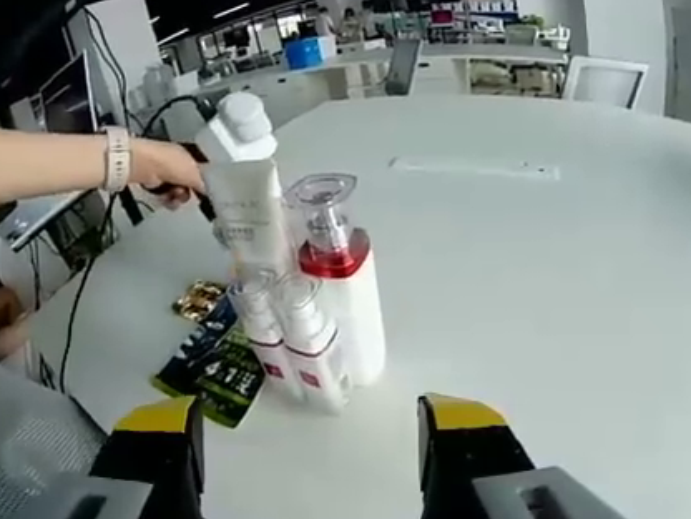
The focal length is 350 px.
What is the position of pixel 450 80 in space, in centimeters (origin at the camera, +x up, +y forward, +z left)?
(119.8, 208.8, -74.2)

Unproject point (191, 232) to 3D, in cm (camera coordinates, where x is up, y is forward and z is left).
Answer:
(4.4, 54.1, 25.4)

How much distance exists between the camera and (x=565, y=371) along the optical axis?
234mm

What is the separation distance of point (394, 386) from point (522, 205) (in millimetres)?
316

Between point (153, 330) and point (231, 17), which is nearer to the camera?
point (153, 330)

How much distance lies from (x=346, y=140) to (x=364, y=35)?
5187 millimetres

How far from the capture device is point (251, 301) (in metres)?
0.198

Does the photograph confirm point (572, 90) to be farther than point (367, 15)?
No

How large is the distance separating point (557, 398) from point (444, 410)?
18.9 centimetres

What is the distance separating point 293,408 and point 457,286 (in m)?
0.194

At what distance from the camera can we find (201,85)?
3.223 m

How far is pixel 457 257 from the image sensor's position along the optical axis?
0.375 meters

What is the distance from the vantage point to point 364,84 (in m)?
2.886

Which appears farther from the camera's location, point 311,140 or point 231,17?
point 231,17

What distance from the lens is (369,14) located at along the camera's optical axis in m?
4.601

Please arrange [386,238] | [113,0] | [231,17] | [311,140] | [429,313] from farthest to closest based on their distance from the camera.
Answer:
[231,17] > [113,0] > [311,140] > [386,238] > [429,313]

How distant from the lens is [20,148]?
0.178 metres

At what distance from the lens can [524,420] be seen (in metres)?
0.213

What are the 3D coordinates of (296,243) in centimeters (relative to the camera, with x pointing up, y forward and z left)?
(1.0, 21.4, 3.0)

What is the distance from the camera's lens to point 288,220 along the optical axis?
0.201 metres

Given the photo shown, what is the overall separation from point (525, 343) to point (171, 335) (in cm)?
35.6

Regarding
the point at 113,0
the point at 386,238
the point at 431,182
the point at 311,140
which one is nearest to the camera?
the point at 386,238

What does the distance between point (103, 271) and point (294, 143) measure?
1.759ft
